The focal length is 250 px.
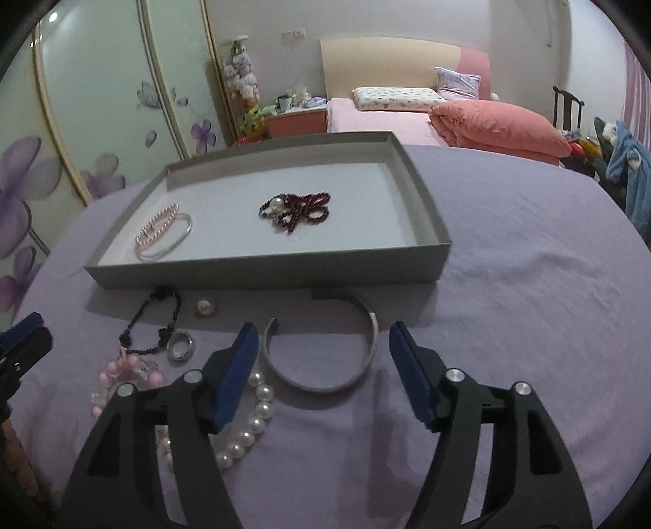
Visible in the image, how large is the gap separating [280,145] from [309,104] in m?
1.71

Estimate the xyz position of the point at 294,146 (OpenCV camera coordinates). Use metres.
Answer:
(-0.038, -0.150, 0.287)

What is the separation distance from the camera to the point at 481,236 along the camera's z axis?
0.599ft

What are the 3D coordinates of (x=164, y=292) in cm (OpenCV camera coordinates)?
(-13.0, 2.2, 17.2)

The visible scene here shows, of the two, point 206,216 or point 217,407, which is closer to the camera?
point 217,407

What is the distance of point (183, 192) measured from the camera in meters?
0.29

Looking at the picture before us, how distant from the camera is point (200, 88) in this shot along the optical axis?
133.3 cm

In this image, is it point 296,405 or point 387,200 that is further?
point 387,200

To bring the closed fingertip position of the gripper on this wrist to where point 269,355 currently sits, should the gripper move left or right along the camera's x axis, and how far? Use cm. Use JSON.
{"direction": "left", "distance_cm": 3.3}

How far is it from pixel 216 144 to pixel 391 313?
2.04 meters

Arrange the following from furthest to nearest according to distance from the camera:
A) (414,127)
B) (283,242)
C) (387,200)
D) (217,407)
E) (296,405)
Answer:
(414,127)
(387,200)
(283,242)
(296,405)
(217,407)

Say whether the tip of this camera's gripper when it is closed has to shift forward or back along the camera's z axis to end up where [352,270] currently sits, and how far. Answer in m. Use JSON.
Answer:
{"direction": "forward", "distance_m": 0.019}

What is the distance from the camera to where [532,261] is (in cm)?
15.6

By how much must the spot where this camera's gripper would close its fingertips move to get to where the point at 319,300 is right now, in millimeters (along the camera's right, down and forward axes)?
(-5, -14, 30)

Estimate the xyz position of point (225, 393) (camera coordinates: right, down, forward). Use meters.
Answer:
(-0.034, 0.043, 0.072)

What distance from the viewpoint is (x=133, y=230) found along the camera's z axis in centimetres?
24.5

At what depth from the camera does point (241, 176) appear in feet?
0.96

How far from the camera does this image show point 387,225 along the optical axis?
19.9 centimetres

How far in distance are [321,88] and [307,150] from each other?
6.355 feet

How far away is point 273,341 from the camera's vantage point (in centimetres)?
14.3

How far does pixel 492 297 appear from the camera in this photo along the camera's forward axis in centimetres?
14.3

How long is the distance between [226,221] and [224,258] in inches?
3.99

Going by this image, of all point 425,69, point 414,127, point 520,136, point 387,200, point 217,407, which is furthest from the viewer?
point 425,69

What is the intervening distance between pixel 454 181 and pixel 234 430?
0.30m

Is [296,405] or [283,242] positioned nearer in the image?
[296,405]

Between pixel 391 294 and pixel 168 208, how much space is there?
0.27 meters

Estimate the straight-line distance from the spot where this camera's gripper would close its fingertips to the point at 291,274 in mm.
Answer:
45
